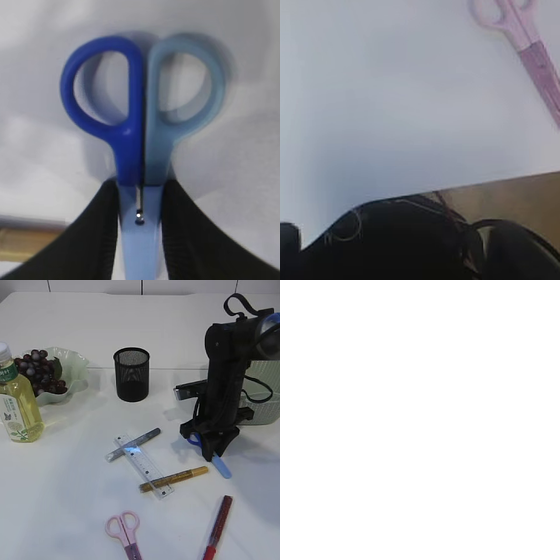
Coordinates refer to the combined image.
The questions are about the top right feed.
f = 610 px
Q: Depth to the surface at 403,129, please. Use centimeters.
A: Approx. 39 cm
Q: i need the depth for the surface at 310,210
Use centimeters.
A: Approx. 36 cm
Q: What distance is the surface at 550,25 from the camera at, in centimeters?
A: Approx. 43 cm
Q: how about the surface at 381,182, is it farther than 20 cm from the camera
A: Yes
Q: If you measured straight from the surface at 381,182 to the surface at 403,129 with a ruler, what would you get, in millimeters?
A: Approx. 36 mm
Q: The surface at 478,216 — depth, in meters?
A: Approx. 1.32 m
